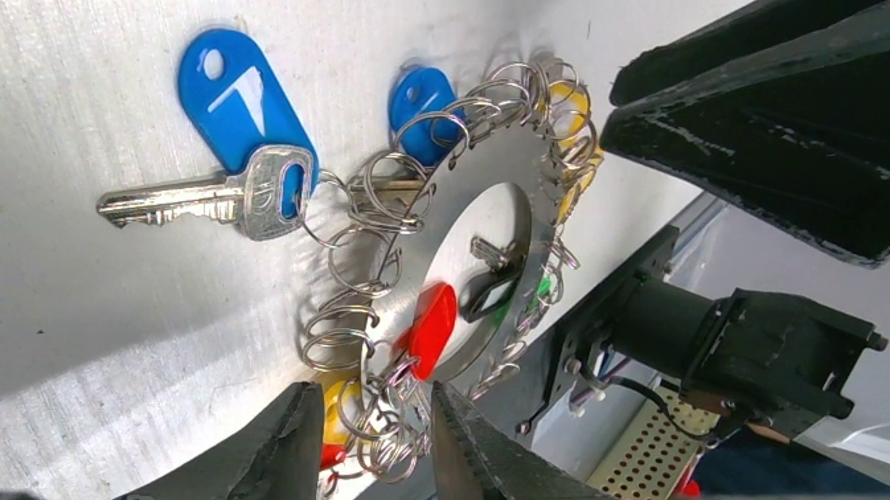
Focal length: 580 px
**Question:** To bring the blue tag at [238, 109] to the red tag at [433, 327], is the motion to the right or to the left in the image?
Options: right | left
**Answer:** right

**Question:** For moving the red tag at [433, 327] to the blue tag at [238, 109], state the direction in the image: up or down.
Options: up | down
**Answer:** up

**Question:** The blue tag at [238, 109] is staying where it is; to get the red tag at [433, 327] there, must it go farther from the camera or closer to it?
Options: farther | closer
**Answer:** closer

